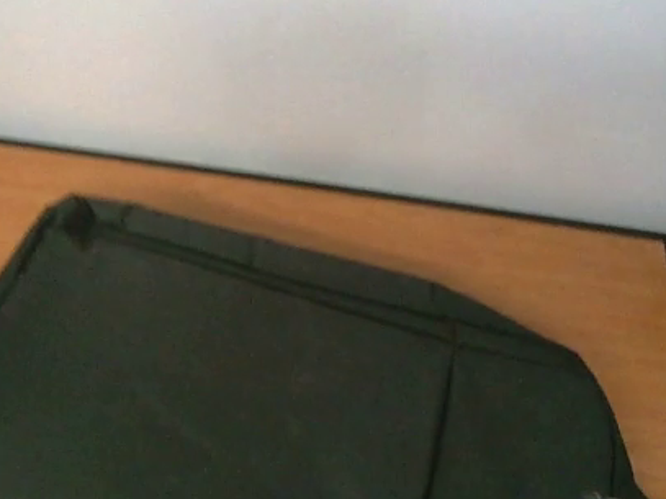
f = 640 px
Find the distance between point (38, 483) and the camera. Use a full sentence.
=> Point (38, 483) has a depth from the camera of 0.314 m.
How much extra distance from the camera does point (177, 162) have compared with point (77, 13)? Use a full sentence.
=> The depth of point (177, 162) exceeds that of point (77, 13) by 0.113 m.
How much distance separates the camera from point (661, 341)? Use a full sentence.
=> Seen from the camera, point (661, 341) lies at a depth of 0.496 m.
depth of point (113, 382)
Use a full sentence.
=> Measured from the camera, point (113, 382) is 0.356 m away.
